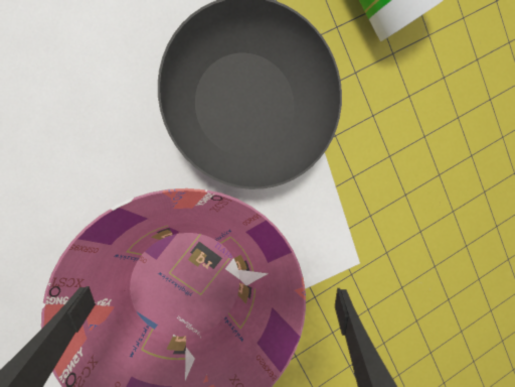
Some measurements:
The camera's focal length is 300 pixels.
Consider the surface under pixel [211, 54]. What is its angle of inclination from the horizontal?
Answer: 40°
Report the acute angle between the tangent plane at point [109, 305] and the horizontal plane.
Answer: 52°
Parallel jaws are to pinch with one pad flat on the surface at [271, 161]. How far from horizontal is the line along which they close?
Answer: 46°
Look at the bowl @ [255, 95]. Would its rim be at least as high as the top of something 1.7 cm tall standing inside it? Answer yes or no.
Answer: yes
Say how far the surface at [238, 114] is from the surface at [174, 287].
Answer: 11.1 cm
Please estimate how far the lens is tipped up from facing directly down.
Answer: 13°
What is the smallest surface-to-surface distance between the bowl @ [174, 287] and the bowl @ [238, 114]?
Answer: 0.9 cm
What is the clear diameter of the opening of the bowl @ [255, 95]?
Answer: 9.4 cm
